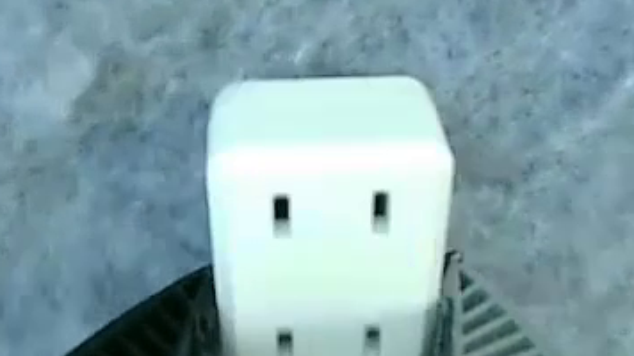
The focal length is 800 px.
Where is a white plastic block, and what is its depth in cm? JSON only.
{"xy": [330, 171], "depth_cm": 10.7}
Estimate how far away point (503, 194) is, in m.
0.13
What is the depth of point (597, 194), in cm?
13.4
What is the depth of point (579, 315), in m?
0.15
